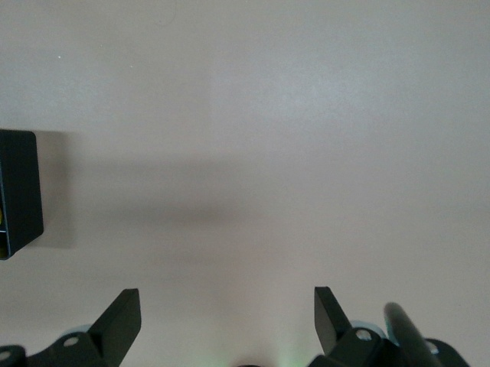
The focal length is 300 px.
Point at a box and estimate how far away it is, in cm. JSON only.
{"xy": [17, 192], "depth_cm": 54.0}
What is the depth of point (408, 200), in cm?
59.5
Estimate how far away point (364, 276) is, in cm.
63.2
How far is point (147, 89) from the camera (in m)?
0.568
